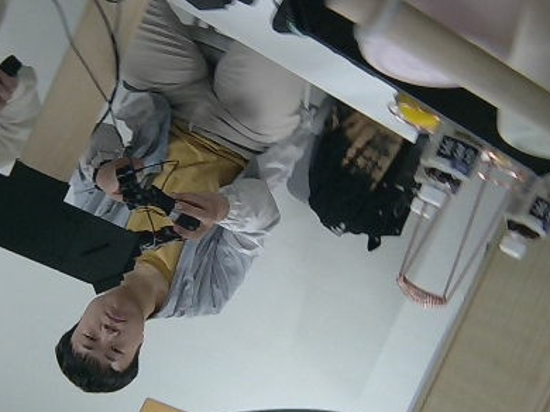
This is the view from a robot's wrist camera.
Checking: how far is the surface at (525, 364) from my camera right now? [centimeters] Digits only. 182.2
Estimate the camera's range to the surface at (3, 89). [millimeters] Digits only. 1231
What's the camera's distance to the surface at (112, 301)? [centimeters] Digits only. 146.8
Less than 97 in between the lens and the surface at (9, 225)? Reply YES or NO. YES
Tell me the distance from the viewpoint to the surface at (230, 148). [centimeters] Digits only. 168.9
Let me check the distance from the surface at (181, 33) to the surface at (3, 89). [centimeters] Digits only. 49.7
